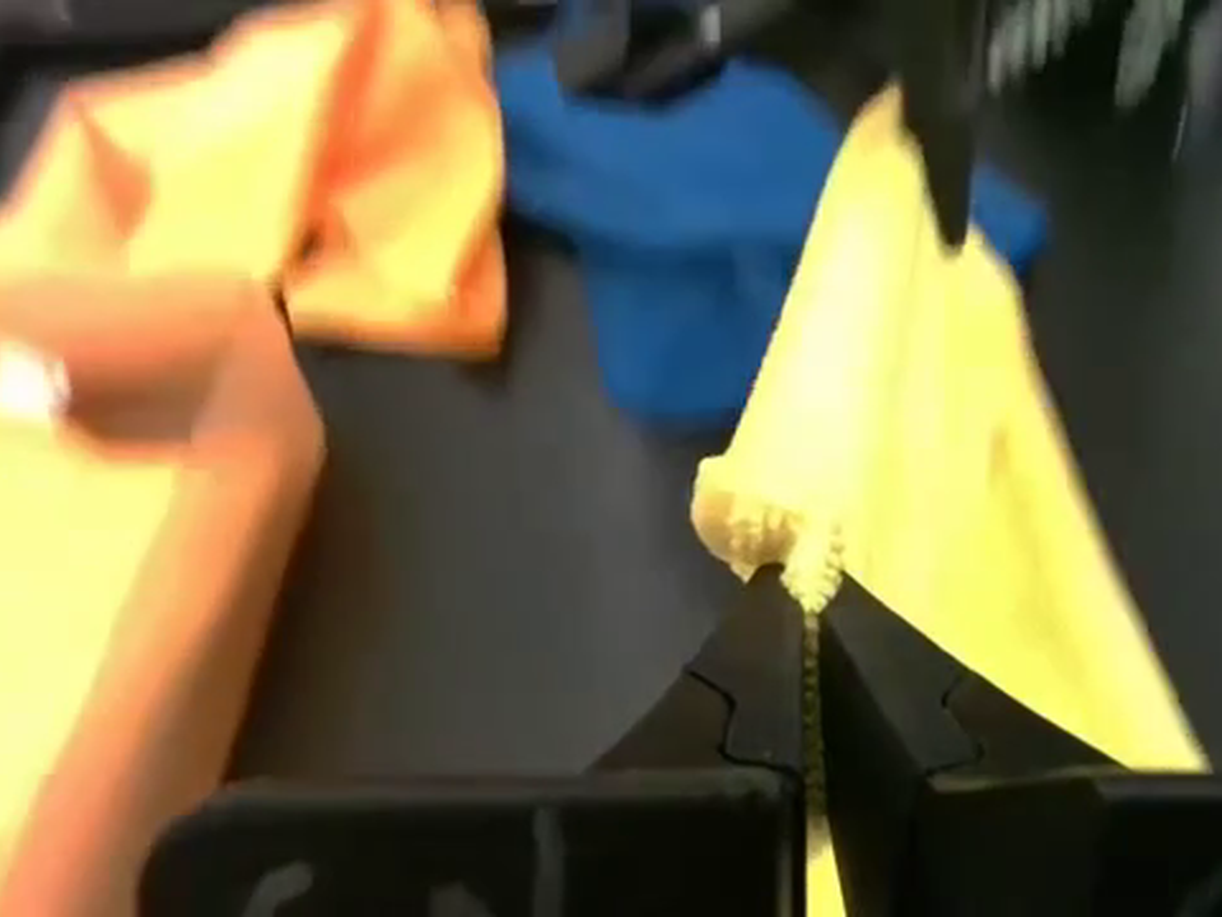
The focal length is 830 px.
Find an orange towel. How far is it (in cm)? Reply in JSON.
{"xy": [281, 161], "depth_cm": 32.5}
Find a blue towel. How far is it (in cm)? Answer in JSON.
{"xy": [678, 187], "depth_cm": 35.3}
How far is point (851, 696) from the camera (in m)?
0.078
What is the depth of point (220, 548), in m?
0.233
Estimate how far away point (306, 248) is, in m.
0.344
